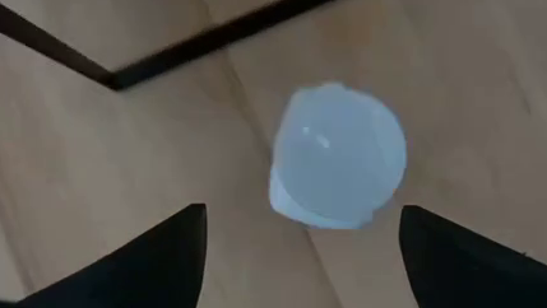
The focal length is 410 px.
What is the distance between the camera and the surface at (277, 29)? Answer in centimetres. Looks like 21.3 centimetres.
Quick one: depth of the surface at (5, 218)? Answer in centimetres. Somewhere near 20.6 centimetres.
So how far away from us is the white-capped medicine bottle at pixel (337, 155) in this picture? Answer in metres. Close to 0.119 metres.
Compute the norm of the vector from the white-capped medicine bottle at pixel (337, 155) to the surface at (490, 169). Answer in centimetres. I'd say 13.0 centimetres.
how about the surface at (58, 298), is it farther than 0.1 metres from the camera nope
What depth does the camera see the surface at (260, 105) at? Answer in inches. Close to 8.3 inches.
